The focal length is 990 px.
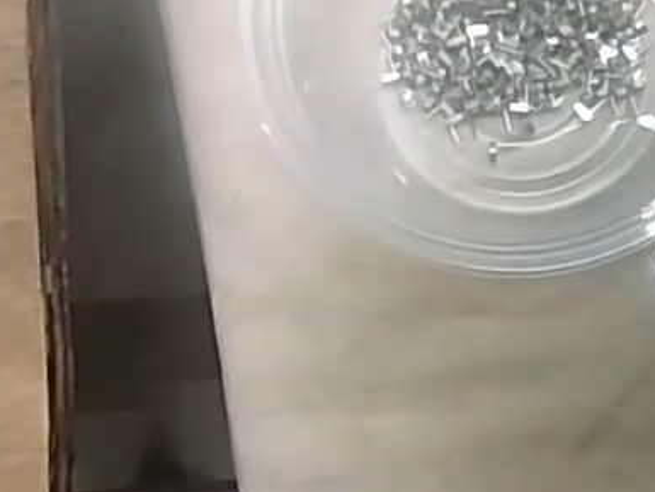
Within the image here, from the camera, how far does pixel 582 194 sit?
11.16 inches

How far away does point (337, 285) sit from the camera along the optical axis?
29.8 centimetres

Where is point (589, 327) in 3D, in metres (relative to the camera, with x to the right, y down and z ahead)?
(0.077, 0.024, 0.282)

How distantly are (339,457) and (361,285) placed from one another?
0.162ft

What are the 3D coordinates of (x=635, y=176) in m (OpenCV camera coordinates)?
(0.091, -0.020, 0.281)

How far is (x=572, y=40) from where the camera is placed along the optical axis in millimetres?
289

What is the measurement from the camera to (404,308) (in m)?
0.291

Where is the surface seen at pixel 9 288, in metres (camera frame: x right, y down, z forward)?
(-0.080, 0.010, 0.289)

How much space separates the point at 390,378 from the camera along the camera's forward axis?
11.49 inches

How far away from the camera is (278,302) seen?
305 mm

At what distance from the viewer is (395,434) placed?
291 millimetres

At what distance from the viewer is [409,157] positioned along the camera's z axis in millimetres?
297

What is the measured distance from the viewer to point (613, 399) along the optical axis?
0.281m
